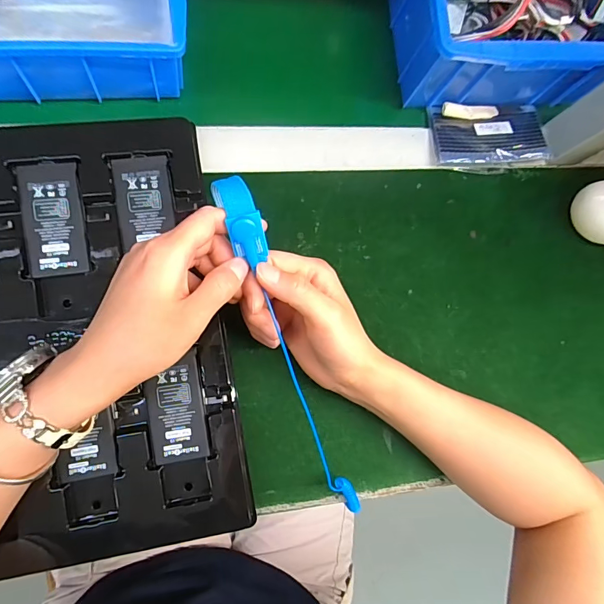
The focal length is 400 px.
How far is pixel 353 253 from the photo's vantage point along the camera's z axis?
381 millimetres

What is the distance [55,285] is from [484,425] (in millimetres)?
356

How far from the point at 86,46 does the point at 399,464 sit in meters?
0.42

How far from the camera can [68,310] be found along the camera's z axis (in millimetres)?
306

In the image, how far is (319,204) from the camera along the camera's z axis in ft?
1.25

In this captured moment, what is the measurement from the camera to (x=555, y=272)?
0.42 m

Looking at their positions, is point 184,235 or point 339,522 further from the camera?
point 339,522

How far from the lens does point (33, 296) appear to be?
0.30m

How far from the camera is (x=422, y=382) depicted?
320 mm

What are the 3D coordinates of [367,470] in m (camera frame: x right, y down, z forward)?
(0.059, 0.153, 0.353)

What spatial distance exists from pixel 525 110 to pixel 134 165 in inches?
14.97

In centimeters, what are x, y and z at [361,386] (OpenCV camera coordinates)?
(4.5, 6.5, 30.3)

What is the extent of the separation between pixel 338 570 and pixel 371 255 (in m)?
0.38

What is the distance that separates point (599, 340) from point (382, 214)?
260 millimetres

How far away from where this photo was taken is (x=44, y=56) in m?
0.30

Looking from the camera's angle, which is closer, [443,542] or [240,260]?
[240,260]

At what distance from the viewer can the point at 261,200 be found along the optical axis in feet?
1.21

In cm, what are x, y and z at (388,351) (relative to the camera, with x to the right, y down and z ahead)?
(7.9, 4.7, 37.4)

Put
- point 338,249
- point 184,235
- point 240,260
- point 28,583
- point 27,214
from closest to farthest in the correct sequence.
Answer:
1. point 184,235
2. point 240,260
3. point 27,214
4. point 338,249
5. point 28,583

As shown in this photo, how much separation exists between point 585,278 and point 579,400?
4.88 inches

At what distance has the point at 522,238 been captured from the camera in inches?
16.42

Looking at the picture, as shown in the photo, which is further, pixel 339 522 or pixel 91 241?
pixel 339 522

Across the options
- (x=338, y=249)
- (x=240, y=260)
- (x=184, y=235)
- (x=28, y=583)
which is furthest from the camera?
(x=28, y=583)
